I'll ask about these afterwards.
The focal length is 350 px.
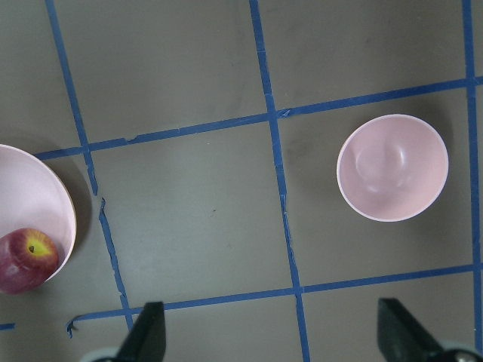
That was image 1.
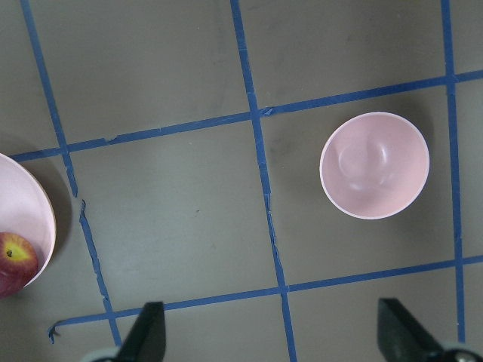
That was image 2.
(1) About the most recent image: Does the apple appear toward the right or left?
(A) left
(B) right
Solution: A
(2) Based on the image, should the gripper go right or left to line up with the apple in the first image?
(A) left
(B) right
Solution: A
